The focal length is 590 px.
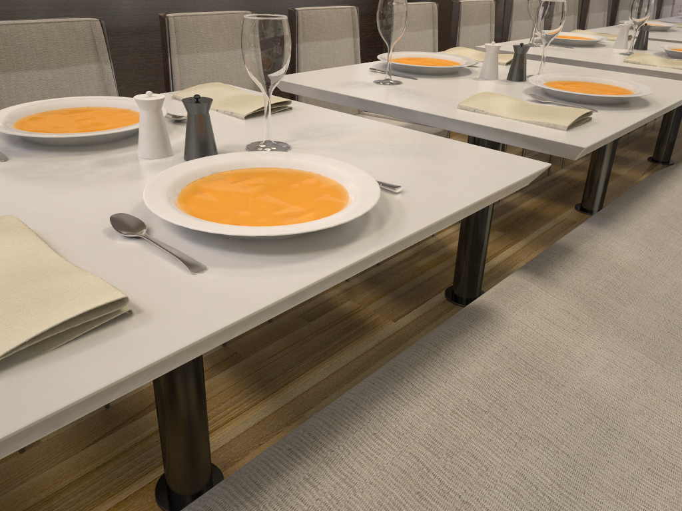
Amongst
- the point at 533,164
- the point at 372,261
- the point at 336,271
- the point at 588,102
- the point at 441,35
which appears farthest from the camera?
the point at 441,35

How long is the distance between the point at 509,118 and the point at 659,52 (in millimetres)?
1624

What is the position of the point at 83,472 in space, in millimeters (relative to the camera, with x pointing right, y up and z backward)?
(-585, -551, -1342)

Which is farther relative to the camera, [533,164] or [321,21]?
[321,21]

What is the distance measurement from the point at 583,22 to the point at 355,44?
8.34ft

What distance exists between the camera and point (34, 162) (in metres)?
0.97

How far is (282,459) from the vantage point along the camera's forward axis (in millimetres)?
727

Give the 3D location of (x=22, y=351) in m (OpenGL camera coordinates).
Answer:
(-0.28, -0.11, -0.52)

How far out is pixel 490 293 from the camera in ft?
3.64

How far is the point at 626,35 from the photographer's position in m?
2.57

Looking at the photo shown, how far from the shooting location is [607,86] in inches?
65.0

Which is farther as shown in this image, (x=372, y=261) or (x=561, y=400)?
(x=561, y=400)

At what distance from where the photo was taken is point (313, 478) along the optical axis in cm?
71

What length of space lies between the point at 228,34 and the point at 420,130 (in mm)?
809

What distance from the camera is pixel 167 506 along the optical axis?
1259 millimetres

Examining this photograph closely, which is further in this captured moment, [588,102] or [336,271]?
[588,102]

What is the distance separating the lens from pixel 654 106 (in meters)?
1.52

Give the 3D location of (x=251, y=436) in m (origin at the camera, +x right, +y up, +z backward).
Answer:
(-0.22, -0.51, -1.46)

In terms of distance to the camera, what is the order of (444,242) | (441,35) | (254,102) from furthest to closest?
(441,35)
(444,242)
(254,102)

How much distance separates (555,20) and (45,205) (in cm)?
152

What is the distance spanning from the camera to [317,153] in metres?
1.07

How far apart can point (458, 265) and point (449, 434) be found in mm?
1255

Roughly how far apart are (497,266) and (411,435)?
1.62 meters
